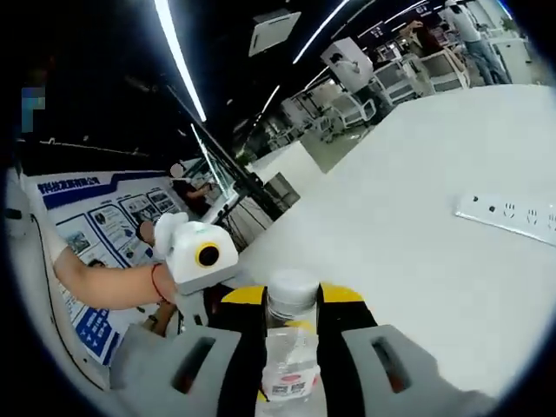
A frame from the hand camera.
(1) Quick one: depth of the spot at <296, 211>? Reply in plain English.
Solution: The distance from the camera to the spot at <296, 211> is 542 mm.
(2) Okay, how far behind the spot at <419, 121> does the spot at <182, 106> sit? Reply in plain English.
Solution: The extra depth of the spot at <182, 106> over the spot at <419, 121> is 98 mm.
(3) Could you estimate how much farther the spot at <190, 84> is from the camera than the spot at <209, 142>? Reply in plain English.
Solution: Measured from the camera, the spot at <190, 84> sits behind the spot at <209, 142> by 1586 mm.
(4) What's the spatial distance between the spot at <419, 121> and the spot at <296, 211>? Reply in plain English.
Solution: Going straight from the spot at <419, 121> to the spot at <296, 211> covers 494 mm.
(5) i need the depth for the spot at <148, 181>
Reply in plain English.
Solution: Seen from the camera, the spot at <148, 181> lies at a depth of 3050 mm.
